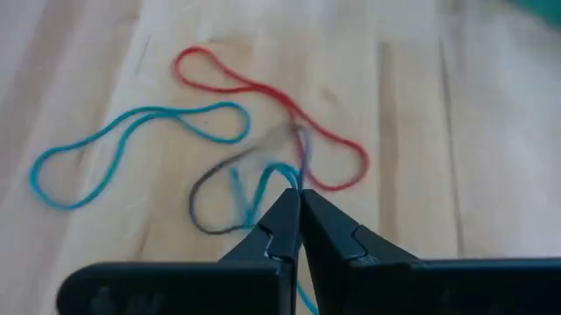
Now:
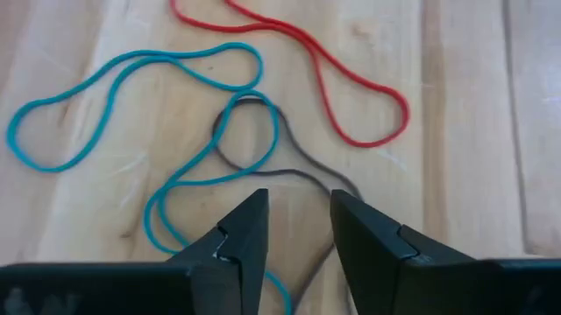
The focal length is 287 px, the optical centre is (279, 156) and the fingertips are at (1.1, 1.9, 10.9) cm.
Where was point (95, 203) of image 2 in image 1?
[103, 236]
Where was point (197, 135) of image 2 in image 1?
[193, 180]
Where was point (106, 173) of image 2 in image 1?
[114, 211]
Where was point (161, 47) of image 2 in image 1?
[165, 104]
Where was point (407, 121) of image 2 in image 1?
[366, 169]
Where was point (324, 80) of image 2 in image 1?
[300, 135]
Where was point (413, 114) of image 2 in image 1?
[372, 163]
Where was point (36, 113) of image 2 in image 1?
[56, 157]
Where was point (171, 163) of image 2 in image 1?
[170, 203]
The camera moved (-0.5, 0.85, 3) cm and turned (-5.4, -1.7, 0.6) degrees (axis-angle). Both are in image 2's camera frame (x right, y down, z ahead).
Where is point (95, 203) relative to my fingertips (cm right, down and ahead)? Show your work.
In image 1: (103, 236)
Lens distortion: small
Without the rotation = (103, 236) rotated by (5.4, 1.7, -0.6) degrees = (119, 208)
Disparity in x = 119 - 95 = 24 px
Pixels from centre = 119 - 279 = -160 px
Depth = (focal length · move right - pixels from centre · move ahead) / disparity = (287 · (-0.5) - (-160) · 3) / 24 = (-143.5 - (-480)) / 24 = 336.5 / 24 = 14.0 cm
Right of the camera = (x - centre x) · depth / focal length = (95 - 279) · 14.0 / 287 = -9.0 cm
Down from the camera = (y - centre y) · depth / focal length = (203 - 156) · 14.0 / 287 = 2.3 cm
From the fingertips = (right, down, depth) - fingertips = (-9.0, 2.3, 14.0) - (1.1, 1.9, 10.9) = (-10.1, 0.4, 3.1) cm
Is that point where the fingertips would close? no
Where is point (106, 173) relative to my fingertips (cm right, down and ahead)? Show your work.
In image 1: (114, 211)
Lens distortion: small
Without the rotation = (114, 211) rotated by (5.4, 1.7, -0.6) degrees = (128, 184)
Disparity in x = 128 - 106 = 22 px
Pixels from centre = 128 - 279 = -151 px
Depth = (focal length · move right - pixels from centre · move ahead) / disparity = (287 · (-0.5) - (-151) · 3) / 22 = (-143.5 - (-453)) / 22 = 309.5 / 22 = 14.1 cm
Right of the camera = (x - centre x) · depth / focal length = (106 - 279) · 14.1 / 287 = -8.5 cm
Down from the camera = (y - centre y) · depth / focal length = (173 - 156) · 14.1 / 287 = 0.8 cm
From the fingertips = (right, down, depth) - fingertips = (-8.5, 0.8, 14.1) - (1.1, 1.9, 10.9) = (-9.6, -1.1, 3.2) cm
Is that point where the fingertips would close? no
